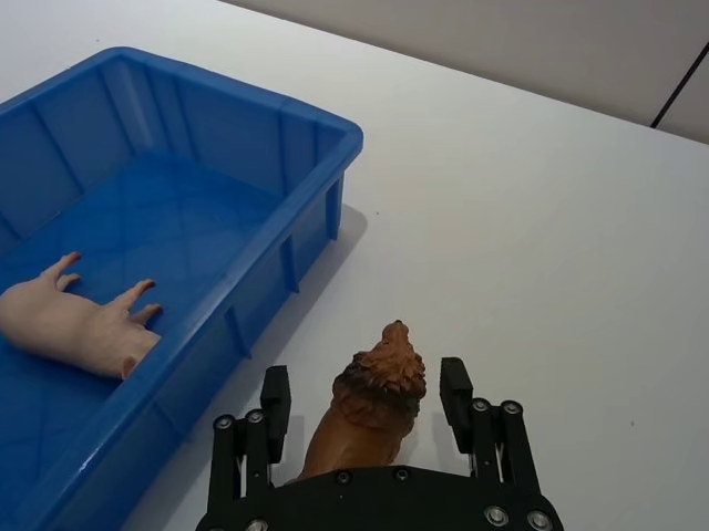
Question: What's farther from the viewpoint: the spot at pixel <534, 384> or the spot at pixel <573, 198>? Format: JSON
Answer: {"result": "spot at pixel <573, 198>"}

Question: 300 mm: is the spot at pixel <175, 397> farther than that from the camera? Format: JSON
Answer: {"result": false}

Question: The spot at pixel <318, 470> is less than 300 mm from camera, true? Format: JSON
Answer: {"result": true}

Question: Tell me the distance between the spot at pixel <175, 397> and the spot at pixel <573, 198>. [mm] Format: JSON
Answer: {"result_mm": 292}

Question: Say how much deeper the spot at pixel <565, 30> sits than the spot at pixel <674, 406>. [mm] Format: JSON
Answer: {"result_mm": 143}

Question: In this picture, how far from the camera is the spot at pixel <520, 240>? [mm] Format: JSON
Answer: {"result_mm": 289}

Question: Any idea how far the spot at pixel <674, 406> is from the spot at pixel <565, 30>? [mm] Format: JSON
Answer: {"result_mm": 309}

